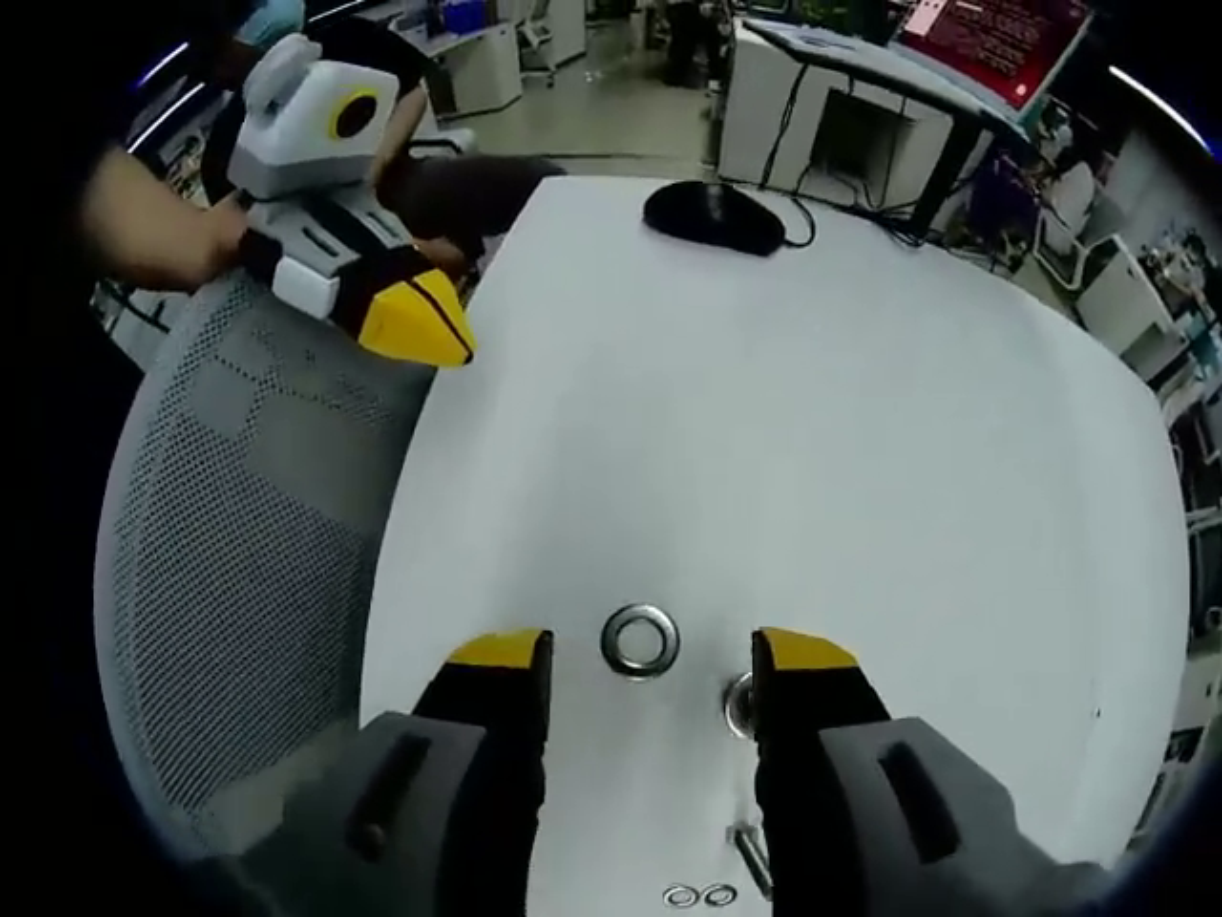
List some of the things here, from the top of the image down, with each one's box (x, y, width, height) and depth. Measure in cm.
- black computer mouse: [643, 180, 142, 76]; 25.9 cm
- metal ring: [600, 604, 80, 76]; 17.4 cm
- round metal part: [724, 672, 30, 67]; 15.0 cm

